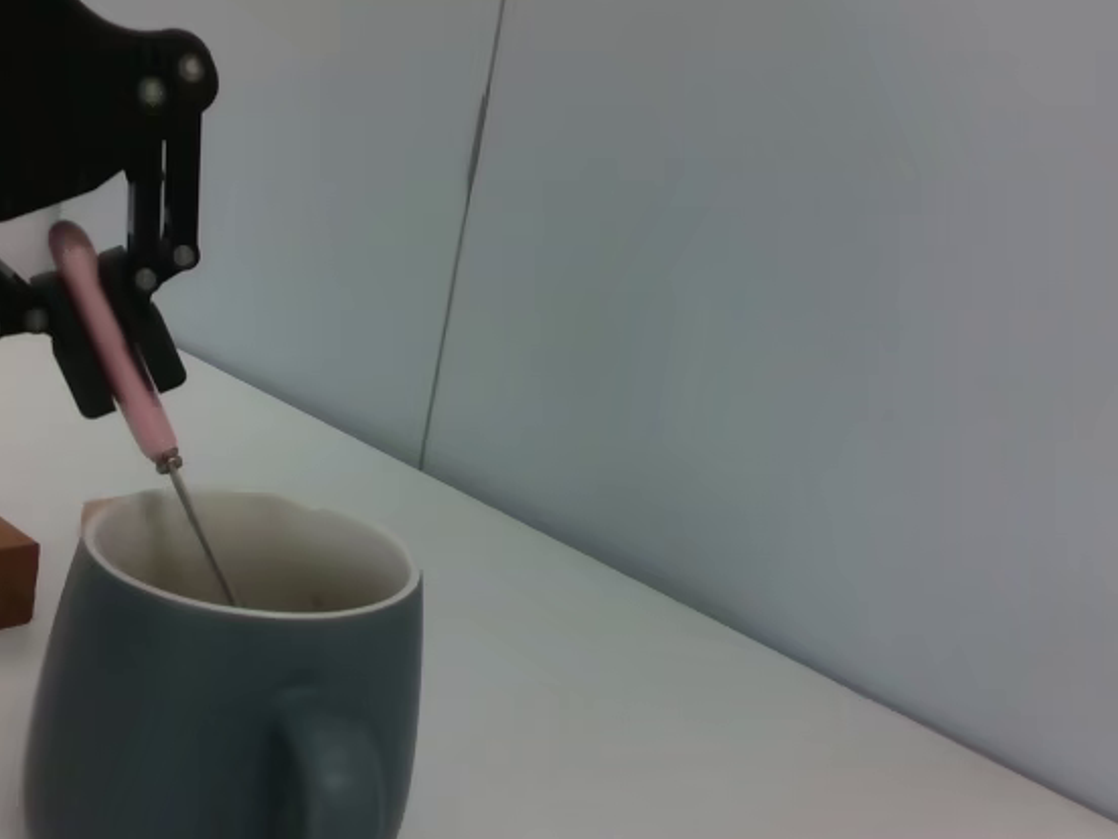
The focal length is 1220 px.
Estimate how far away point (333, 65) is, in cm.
70.6
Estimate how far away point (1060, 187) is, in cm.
44.2
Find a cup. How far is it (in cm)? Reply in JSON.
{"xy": [217, 712], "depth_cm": 25.6}
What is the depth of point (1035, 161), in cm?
44.7
